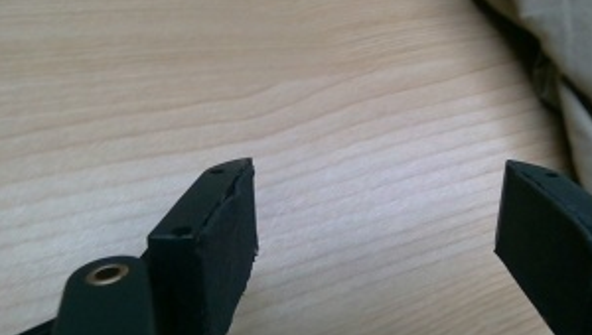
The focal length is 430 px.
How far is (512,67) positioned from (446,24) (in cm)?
3.5

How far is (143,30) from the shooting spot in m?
0.167

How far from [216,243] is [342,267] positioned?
5.8 centimetres

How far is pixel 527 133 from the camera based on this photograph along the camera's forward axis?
0.159 metres

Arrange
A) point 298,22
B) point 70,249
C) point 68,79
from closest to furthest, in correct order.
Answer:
point 70,249
point 68,79
point 298,22

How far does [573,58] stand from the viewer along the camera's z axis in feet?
0.491

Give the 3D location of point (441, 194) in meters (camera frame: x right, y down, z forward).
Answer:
(0.049, 0.009, 0.141)

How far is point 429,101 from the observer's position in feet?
0.534

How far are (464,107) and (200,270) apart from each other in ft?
0.428

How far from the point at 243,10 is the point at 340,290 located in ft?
0.393

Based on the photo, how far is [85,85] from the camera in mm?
150

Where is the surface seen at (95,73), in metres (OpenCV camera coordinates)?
(-0.068, -0.032, 0.153)

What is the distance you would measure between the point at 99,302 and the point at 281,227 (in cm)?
7.2

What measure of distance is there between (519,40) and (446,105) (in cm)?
6.3

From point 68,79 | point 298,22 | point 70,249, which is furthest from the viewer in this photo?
point 298,22

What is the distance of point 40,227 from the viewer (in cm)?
12.3

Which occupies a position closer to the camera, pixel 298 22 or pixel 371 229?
pixel 371 229

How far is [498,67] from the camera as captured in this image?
0.581 ft

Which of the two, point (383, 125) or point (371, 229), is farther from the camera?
point (383, 125)

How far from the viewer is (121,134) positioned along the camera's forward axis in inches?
5.56

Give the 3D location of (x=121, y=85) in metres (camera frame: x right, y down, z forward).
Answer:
(-0.059, -0.028, 0.152)

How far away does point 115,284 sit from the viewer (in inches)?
2.57

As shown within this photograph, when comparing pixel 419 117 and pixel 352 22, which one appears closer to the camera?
pixel 419 117
